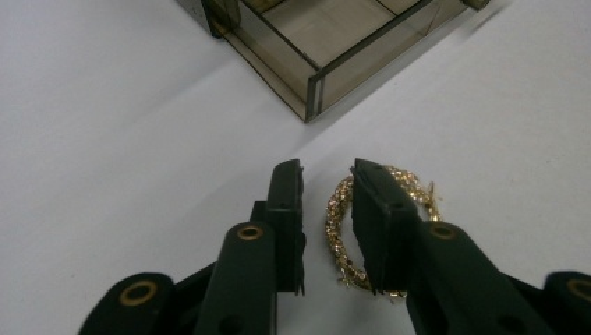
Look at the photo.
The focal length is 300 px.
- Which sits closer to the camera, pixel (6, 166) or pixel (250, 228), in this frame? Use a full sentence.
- In this photo, of pixel (6, 166) and pixel (250, 228), the one closer to the camera is pixel (250, 228).
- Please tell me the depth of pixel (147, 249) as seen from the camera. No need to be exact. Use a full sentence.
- The picture puts pixel (147, 249) at a depth of 11 cm.
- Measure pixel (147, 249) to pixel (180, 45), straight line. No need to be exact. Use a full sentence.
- As the crow flies, pixel (147, 249) to pixel (180, 45) is 10 cm.
